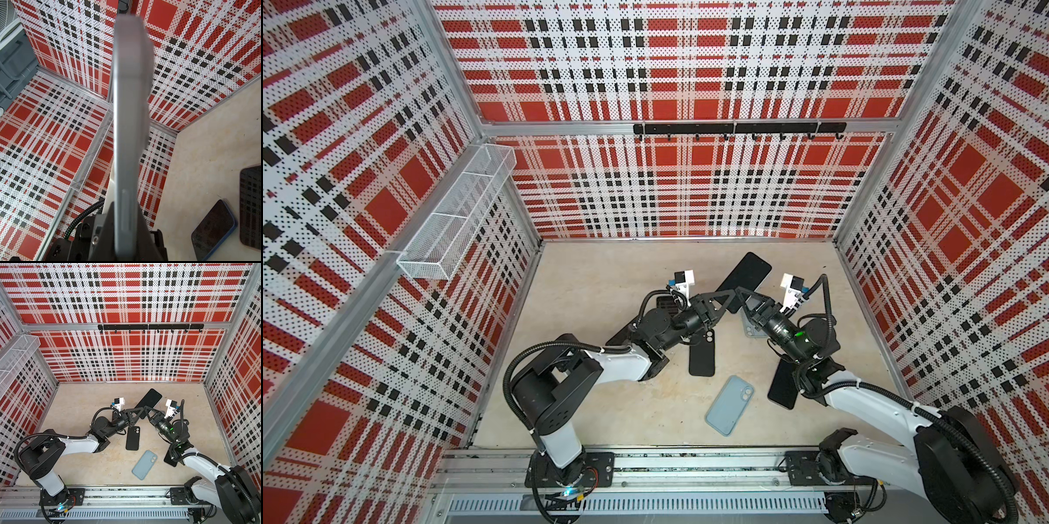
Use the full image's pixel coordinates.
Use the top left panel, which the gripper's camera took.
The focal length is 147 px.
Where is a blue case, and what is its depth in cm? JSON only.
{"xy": [213, 227], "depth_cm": 36.1}
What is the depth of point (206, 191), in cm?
44.2
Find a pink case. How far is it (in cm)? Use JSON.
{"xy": [259, 207], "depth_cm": 28.0}
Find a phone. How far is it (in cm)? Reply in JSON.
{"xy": [130, 90], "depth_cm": 4.0}
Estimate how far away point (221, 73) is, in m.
0.528
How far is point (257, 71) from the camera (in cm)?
47.4
